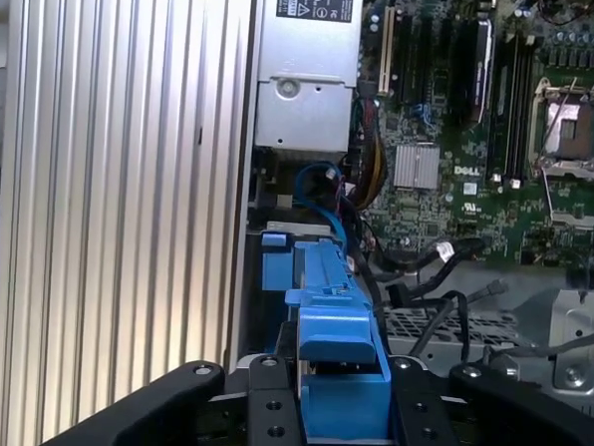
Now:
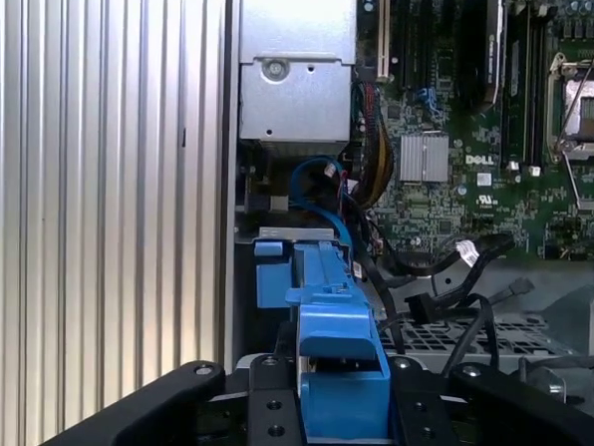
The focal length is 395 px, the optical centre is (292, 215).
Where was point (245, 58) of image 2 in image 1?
[263, 77]
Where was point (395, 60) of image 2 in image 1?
[395, 77]
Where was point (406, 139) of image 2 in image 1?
[401, 148]
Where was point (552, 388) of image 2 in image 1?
[509, 371]
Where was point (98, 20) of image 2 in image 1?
[128, 25]
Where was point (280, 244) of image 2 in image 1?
[284, 237]
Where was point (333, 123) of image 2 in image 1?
[335, 136]
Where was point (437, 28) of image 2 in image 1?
[435, 49]
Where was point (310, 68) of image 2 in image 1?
[317, 88]
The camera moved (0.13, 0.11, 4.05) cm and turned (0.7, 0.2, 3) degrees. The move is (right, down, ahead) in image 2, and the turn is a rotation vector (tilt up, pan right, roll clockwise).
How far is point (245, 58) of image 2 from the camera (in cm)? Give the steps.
Same point in image 1: (263, 77)
Lens distortion: small
Corrected for the turn = (263, 77) rotated by (-0.7, -0.2, -3) degrees = (255, 84)
Shift in y = 84 − 58 = 26 px
Pixels from centre = 84 − 215 = -131 px
Depth = (focal length × move down − pixels from centre × move ahead) ÷ shift = (395 × 0.11 − (-131) × 4.05) ÷ 26 = (43.45 − (-530.55)) ÷ 26 = 574 ÷ 26 = 22.1 cm
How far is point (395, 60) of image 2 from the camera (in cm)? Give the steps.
Same point in image 1: (395, 77)
Lens distortion: small
Corrected for the turn = (395, 77) rotated by (-0.7, -0.2, -3) degrees = (386, 77)
Shift in y = 77 − 60 = 17 px
Pixels from centre = 77 − 215 = -138 px
Depth = (focal length × move down − pixels from centre × move ahead) ÷ shift = (395 × 0.11 − (-138) × 4.05) ÷ 17 = (43.45 − (-558.9)) ÷ 17 = 602.35 ÷ 17 = 35.4 cm
